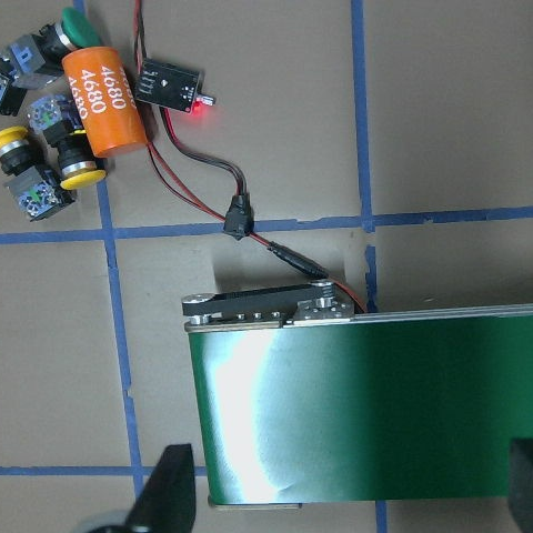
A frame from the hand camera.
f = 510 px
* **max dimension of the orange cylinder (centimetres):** 9
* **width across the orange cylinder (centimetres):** 4
